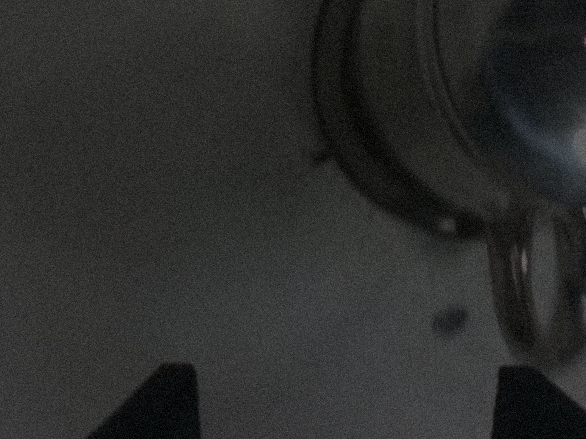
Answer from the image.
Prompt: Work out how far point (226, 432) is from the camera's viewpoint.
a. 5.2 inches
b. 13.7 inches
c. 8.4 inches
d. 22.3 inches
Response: c

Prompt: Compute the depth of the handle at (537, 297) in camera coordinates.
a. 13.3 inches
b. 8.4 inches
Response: b

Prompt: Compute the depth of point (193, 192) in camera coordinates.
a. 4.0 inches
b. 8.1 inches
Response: b

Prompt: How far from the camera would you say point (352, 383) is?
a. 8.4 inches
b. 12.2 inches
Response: a

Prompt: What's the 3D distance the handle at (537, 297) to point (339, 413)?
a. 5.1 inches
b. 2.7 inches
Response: b

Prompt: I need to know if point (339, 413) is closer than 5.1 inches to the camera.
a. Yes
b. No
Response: b

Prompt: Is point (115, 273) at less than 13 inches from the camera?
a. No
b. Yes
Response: b

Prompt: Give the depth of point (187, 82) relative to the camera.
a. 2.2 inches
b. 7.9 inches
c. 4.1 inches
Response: b

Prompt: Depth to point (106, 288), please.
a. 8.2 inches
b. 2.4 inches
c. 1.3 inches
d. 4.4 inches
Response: a

